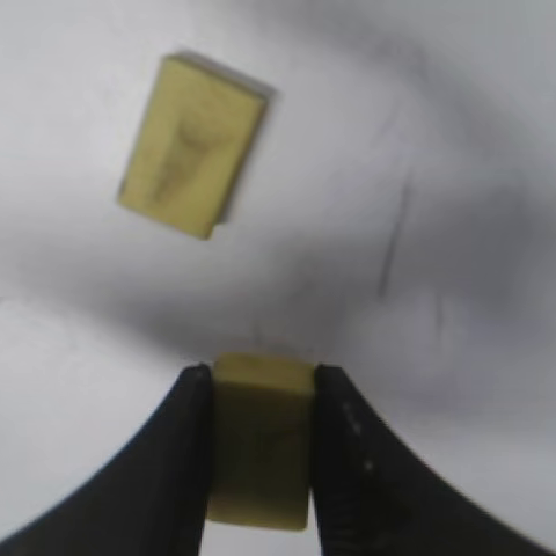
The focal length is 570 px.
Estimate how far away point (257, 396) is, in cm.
10.3
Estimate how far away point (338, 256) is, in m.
0.124
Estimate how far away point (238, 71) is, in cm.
11.0
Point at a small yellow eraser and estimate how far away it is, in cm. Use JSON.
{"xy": [204, 115], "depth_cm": 10.2}
